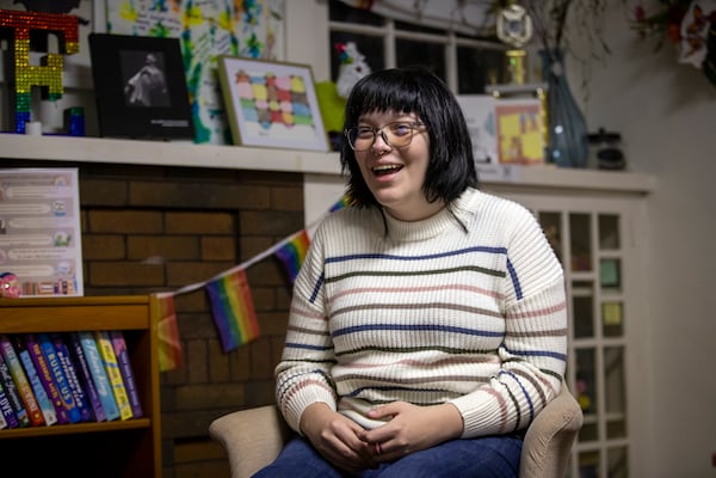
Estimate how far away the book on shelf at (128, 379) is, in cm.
221.9
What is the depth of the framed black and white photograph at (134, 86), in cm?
260.9
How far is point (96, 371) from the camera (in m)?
2.179
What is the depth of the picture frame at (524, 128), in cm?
324.6
